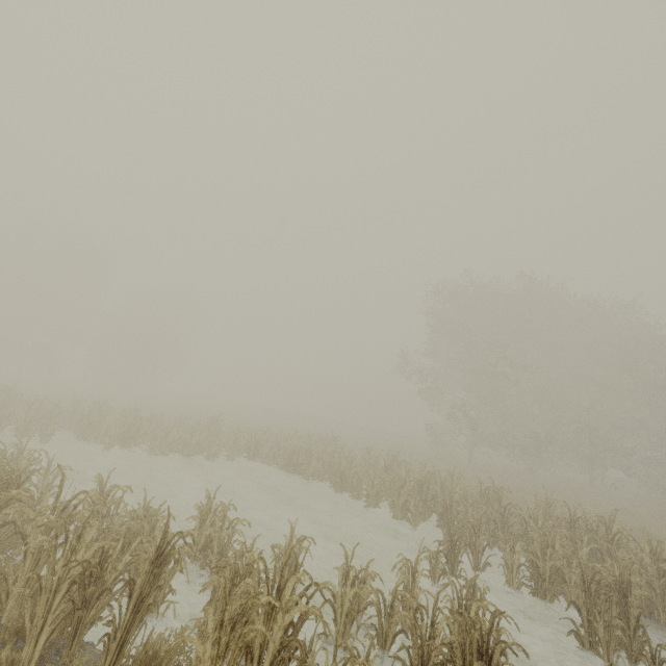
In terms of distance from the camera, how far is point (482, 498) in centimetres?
1309

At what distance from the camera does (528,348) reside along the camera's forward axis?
3030 centimetres

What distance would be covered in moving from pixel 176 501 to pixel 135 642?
7.39 m

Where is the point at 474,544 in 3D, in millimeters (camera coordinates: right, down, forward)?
(3956, 5942, 9344)

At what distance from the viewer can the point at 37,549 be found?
15.5ft

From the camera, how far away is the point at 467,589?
5445 millimetres

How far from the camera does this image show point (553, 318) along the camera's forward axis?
96.4ft

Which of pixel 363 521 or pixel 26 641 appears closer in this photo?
pixel 26 641

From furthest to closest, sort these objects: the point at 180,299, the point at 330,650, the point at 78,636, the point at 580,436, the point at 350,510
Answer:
the point at 180,299 > the point at 580,436 > the point at 350,510 > the point at 330,650 > the point at 78,636

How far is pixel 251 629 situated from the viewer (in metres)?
3.29

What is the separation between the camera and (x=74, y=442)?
1650cm

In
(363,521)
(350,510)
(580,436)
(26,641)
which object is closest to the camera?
(26,641)

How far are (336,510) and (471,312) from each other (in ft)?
65.0

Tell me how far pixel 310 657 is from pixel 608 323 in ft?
108

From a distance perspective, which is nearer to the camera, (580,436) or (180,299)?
(580,436)

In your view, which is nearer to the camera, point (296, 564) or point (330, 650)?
point (296, 564)

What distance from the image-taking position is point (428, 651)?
14.4 feet
